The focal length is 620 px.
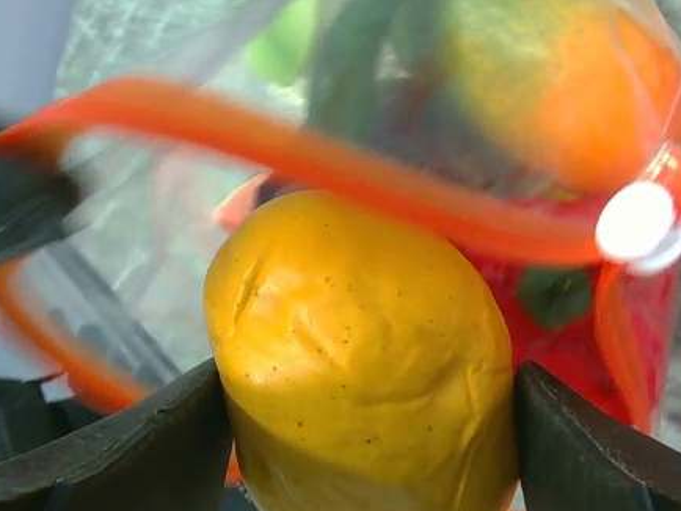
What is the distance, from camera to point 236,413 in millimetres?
122

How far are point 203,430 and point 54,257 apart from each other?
21.83 inches

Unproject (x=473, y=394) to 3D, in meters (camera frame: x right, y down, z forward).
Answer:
(0.025, 0.027, 0.115)

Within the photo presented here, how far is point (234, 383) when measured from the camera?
0.120 meters

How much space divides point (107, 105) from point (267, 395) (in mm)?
56

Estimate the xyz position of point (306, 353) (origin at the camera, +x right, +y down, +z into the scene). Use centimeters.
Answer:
(-0.6, 1.8, 11.3)

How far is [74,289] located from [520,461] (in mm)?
541

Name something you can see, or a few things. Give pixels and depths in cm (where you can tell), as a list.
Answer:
- white slider [639,221]: 12.0 cm
- zipper [353,181]
- yellow fruit [353,392]: 11.1 cm

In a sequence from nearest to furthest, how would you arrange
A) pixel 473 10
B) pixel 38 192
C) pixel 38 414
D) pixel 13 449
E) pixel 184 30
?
pixel 38 192 < pixel 473 10 < pixel 13 449 < pixel 38 414 < pixel 184 30

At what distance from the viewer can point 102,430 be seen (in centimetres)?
10.0

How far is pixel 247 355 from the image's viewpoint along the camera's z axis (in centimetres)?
11.7

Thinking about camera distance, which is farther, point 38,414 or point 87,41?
point 87,41

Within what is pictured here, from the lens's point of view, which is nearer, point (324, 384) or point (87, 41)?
point (324, 384)

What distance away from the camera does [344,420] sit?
0.112 metres

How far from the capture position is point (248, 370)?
11.7cm

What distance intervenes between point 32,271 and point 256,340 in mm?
601

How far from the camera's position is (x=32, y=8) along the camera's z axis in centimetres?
59.0

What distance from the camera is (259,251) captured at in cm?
12.1
